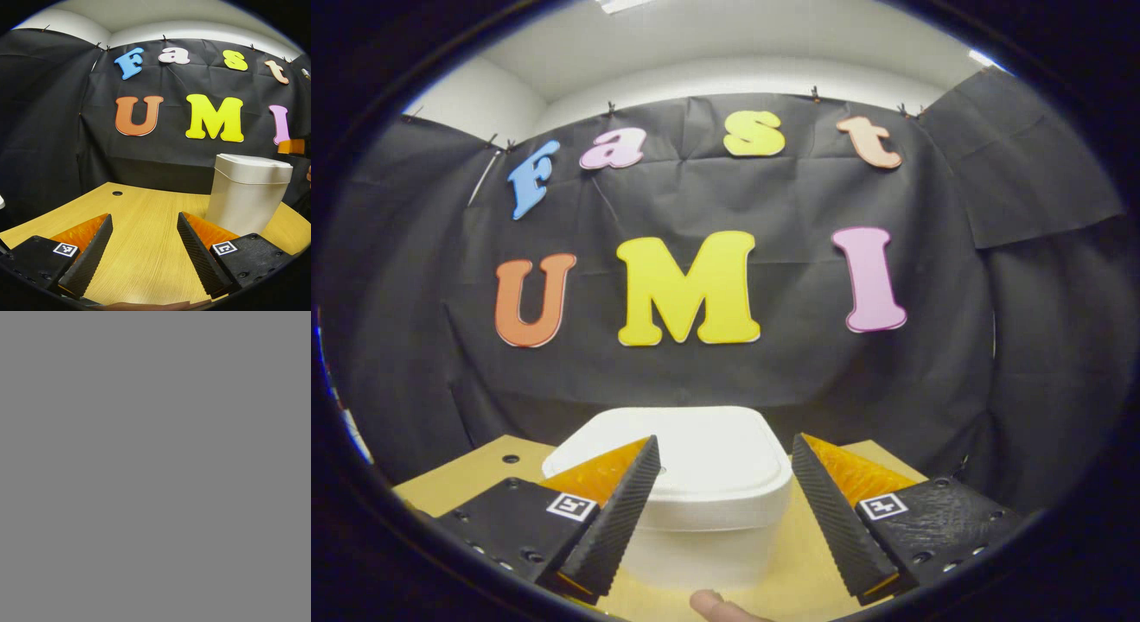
### Is the point at [122, 248] nearer than 10 cm to the camera or not? Yes or no?
no

### Hey, which is nearer the camera, the white desktop bin @ [245, 196] or the point at [204, 240]?
the point at [204, 240]

### Compute the depth of the wooden table @ [139, 254] in camera coordinates. Report lengths in cm.
~26.0 cm

### As seen in the photo, which lies farther from the camera: the point at [245, 190] or the point at [260, 128]?
the point at [260, 128]

### Which is farther out, the point at [160, 257] or the point at [222, 131]?
the point at [222, 131]

### Depth of the point at [256, 203] from the viewer, in cm?
~24.1 cm

### How far apart are the point at [204, 240] and the wooden table @ [139, 254] in real space, point to point, in cm?
~27.8 cm

